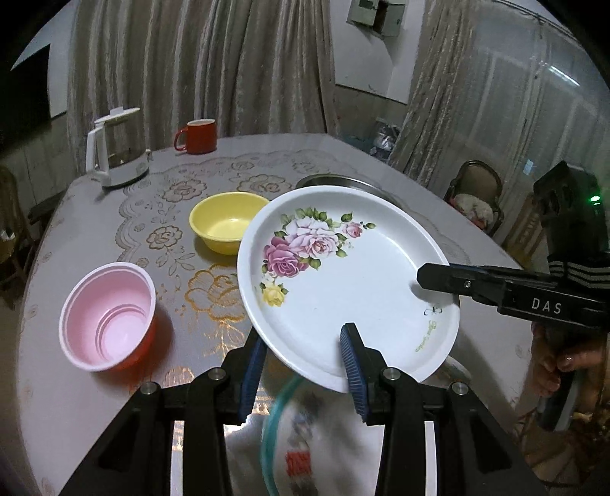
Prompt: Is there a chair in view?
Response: Yes.

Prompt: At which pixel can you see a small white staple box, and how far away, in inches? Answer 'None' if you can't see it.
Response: None

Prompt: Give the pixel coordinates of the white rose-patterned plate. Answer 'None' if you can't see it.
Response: (343, 282)

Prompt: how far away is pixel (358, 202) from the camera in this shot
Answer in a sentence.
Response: The scene depth at pixel (358, 202) is 7.2 inches.

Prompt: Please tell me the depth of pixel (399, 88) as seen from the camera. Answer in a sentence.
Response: The camera's distance to pixel (399, 88) comes out to 78.8 inches.

